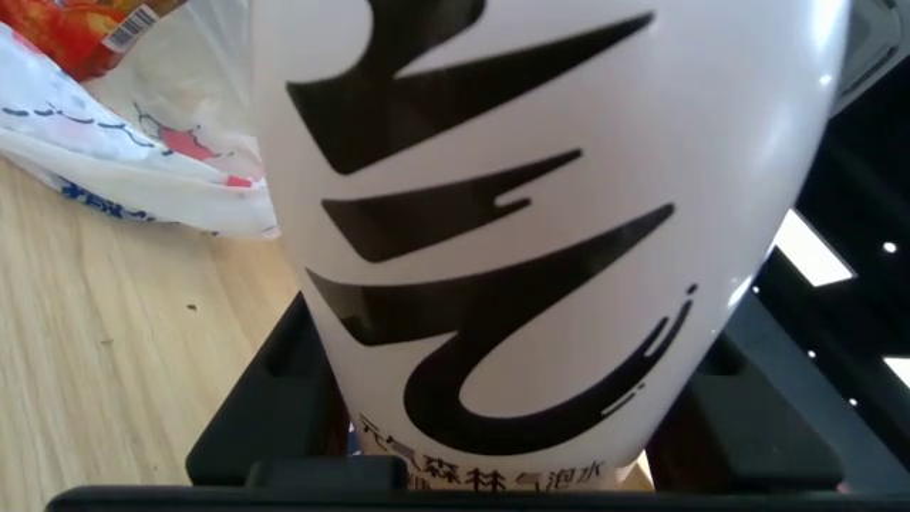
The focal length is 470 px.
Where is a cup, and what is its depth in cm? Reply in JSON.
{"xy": [539, 212], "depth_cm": 5.1}
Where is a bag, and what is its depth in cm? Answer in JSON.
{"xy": [157, 157], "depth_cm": 21.7}
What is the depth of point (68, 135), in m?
0.192
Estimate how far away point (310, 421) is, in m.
0.072
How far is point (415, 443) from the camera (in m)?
0.075
